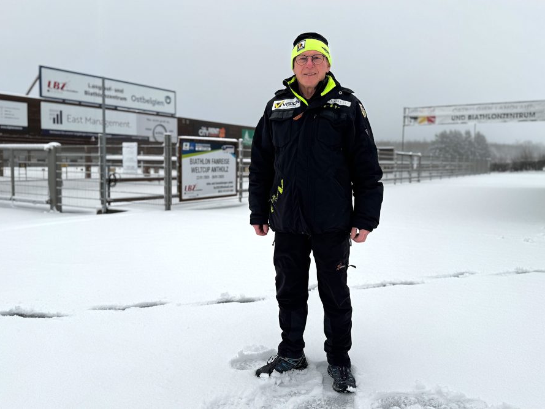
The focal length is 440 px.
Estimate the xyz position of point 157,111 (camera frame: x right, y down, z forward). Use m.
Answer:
(-7.49, -6.02, 28.81)

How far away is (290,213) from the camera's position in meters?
2.01

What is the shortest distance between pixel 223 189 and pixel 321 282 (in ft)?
23.9

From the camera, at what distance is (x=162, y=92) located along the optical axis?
29.1m

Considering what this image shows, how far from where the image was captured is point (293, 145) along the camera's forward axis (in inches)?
79.4

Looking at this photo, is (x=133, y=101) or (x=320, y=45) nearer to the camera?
(x=320, y=45)

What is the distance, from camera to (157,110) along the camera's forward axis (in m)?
28.9

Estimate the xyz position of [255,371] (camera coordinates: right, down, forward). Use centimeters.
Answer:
(-8, 79, 211)

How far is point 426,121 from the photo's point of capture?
93.5 ft

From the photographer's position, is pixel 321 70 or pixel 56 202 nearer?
pixel 321 70

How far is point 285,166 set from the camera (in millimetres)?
2033

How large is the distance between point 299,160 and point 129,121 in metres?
25.5

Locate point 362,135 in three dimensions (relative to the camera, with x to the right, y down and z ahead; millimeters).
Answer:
(408, -314, 2000)

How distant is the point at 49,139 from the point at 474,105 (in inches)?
974

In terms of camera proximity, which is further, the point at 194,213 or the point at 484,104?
the point at 484,104

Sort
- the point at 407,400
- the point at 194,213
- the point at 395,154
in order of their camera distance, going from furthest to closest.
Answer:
the point at 395,154 > the point at 194,213 > the point at 407,400

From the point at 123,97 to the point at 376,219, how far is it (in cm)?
2793

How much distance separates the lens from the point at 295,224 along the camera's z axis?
6.58 feet

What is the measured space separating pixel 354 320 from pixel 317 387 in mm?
808

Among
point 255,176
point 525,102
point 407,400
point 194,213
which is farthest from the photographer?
point 525,102

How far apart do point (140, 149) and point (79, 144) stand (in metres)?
3.29

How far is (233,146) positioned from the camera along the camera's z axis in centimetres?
936

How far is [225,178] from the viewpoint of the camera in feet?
30.4
